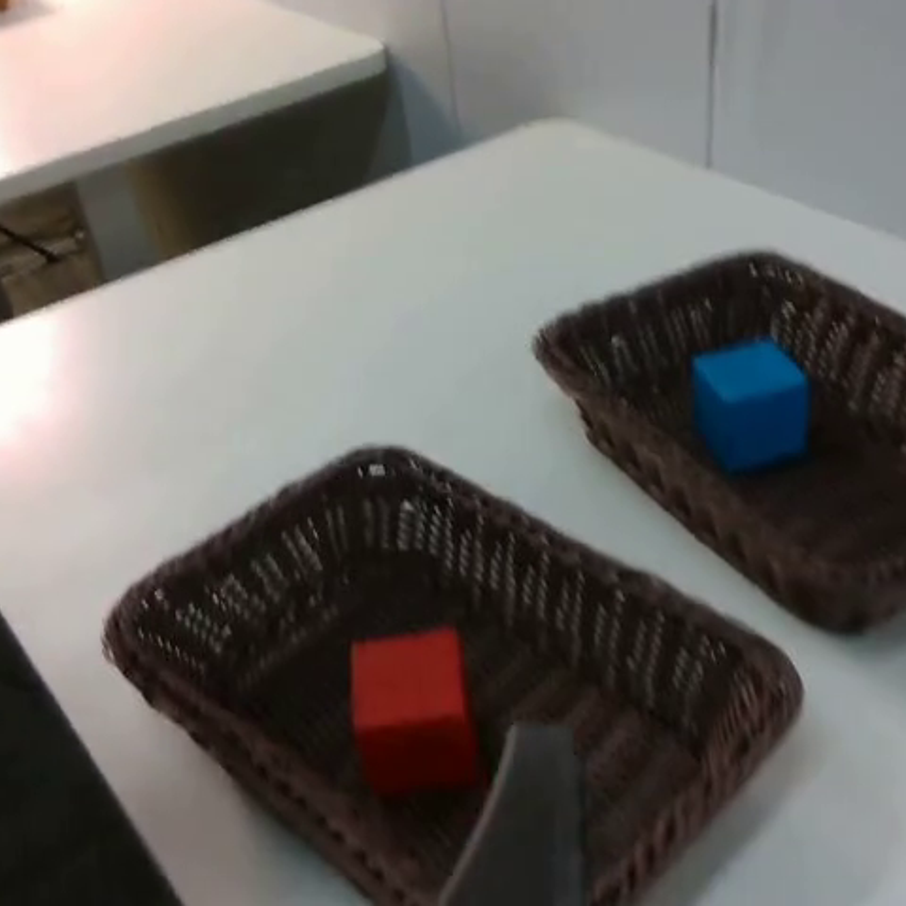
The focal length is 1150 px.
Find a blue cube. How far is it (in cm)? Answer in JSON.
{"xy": [750, 387], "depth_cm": 63.7}
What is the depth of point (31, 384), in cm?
85.2
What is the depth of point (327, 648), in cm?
59.2
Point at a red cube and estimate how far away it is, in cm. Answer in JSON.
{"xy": [414, 731], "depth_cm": 48.4}
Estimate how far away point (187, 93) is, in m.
1.308
